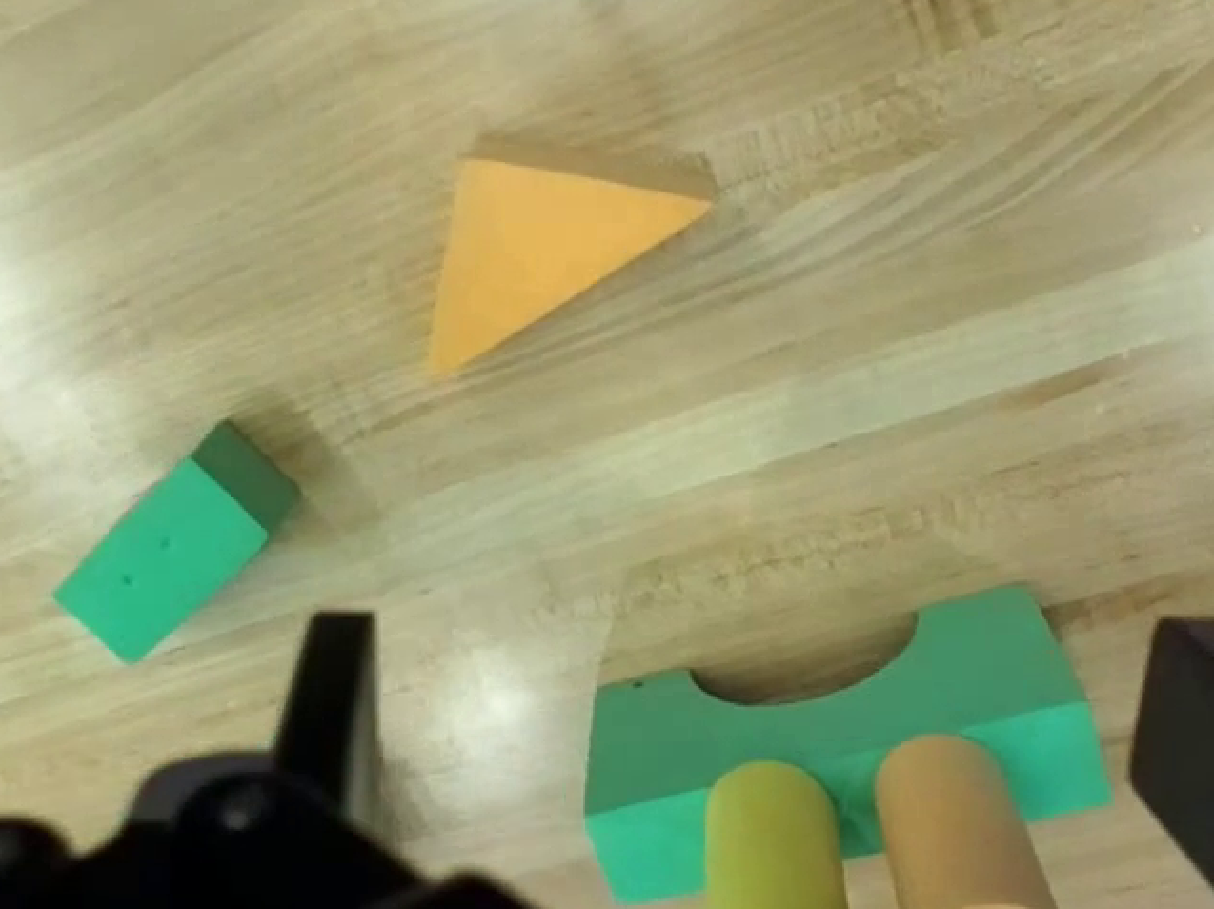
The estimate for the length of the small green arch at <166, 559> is 8 centimeters.
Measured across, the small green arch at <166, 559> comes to 4 centimeters.
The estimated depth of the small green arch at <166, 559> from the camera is 46 centimeters.
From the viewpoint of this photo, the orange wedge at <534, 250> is 40 centimeters away.
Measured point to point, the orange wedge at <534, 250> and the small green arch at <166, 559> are 16 centimeters apart.
